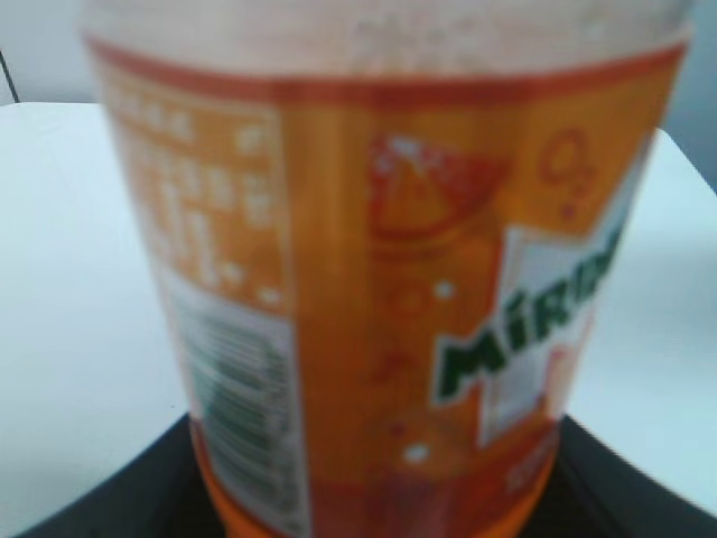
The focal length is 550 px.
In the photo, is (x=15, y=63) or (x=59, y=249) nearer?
(x=59, y=249)

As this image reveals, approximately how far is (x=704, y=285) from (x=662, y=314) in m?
0.035

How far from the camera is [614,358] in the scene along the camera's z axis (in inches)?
9.62

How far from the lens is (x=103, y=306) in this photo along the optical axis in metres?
0.288

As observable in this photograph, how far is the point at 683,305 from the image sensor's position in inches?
10.66

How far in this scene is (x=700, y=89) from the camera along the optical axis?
0.466m

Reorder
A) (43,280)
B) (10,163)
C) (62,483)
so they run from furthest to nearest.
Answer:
1. (10,163)
2. (43,280)
3. (62,483)

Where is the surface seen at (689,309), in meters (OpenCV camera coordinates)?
(0.159, 0.028, 0.267)

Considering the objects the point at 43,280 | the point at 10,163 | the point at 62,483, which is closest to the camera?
the point at 62,483

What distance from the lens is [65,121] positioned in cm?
50.3

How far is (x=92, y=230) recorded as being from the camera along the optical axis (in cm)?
34.9

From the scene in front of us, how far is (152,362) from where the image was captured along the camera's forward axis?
254mm

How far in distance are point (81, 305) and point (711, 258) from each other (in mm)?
335

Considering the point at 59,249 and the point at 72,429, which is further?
the point at 59,249

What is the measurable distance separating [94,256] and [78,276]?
0.74 inches

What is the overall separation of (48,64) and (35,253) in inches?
12.14

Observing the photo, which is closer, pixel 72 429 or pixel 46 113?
pixel 72 429

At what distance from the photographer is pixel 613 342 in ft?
0.828

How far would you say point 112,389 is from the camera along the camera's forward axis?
24.1 centimetres

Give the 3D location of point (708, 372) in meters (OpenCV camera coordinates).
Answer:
(0.147, 0.051, 0.234)

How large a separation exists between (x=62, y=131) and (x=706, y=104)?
0.556 meters

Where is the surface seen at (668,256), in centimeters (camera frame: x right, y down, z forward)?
(16.9, 0.3, 30.3)

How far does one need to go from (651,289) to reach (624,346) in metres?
0.049
